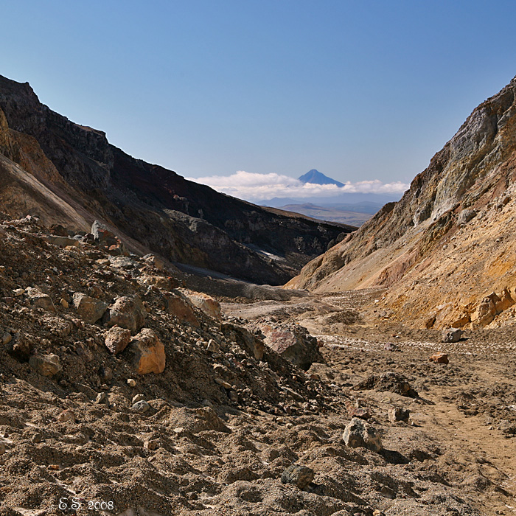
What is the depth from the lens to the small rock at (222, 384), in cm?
692.6
